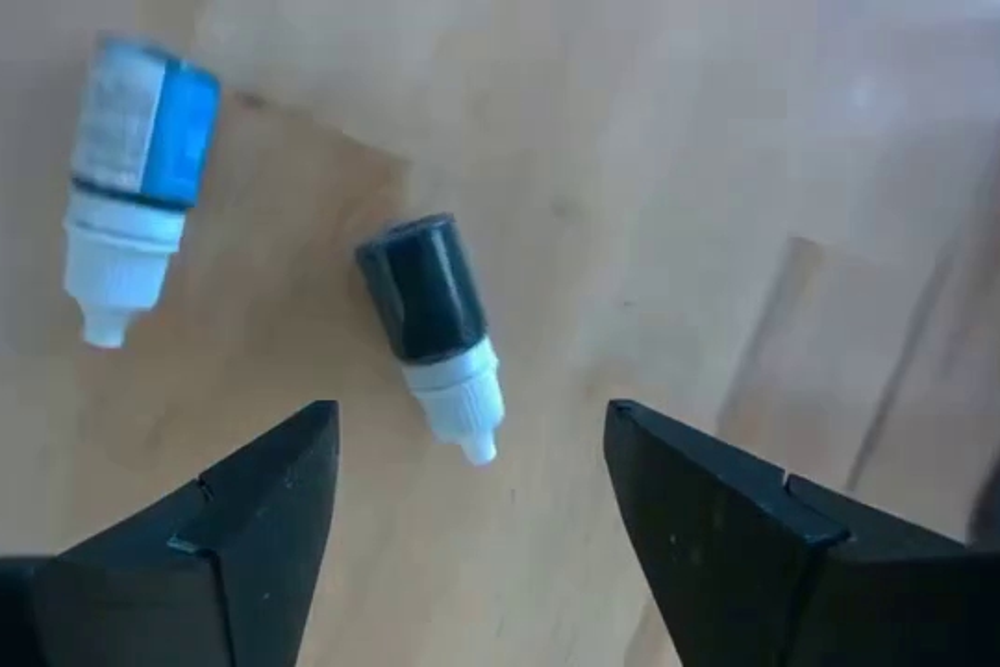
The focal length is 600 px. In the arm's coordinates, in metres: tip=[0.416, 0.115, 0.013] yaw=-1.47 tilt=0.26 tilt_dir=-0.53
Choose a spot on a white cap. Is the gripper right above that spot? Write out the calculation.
White cap: at (456, 393)
Going straight down, the gripper lands at: (482, 426)
Offset right in the image ≈ -0.005 m
Offset up in the image ≈ 0.007 m
Image right, in the arm's axes = (cos(yaw), sin(yaw)) = (cos(-1.47), sin(-1.47)) = (0.101, -0.995)
Image up, in the arm's axes = (-sin(yaw), cos(yaw)) = (0.995, 0.101)
Move = offset right * image right + offset up * image up = -0.005 * (0.101, -0.995) + 0.007 * (0.995, 0.101) = (0.006, 0.006) m
Goal = tip + move = (0.416, 0.115) + (0.006, 0.006) = (0.422, 0.121) m
Length of the move = sqrt(0.006^2 + 0.006^2) = 0.008 m
Lined up (within 0.02 m)? 0.008 < 0.02, so yes
